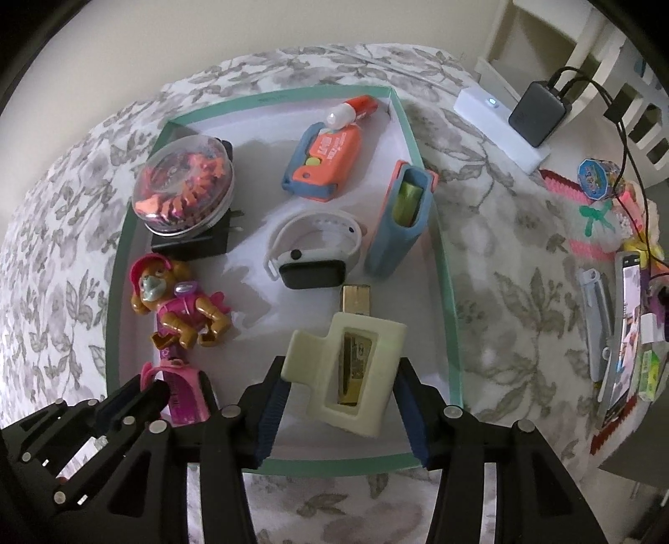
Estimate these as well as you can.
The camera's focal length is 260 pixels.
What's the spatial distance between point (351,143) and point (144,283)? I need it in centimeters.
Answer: ~17.1 cm
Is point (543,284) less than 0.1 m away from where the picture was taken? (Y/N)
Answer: N
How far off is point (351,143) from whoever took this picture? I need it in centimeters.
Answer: ~16.8 cm
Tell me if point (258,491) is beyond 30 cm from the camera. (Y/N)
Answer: N
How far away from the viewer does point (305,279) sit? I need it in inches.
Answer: ~5.7 in
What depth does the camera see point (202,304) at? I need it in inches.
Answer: ~5.4 in
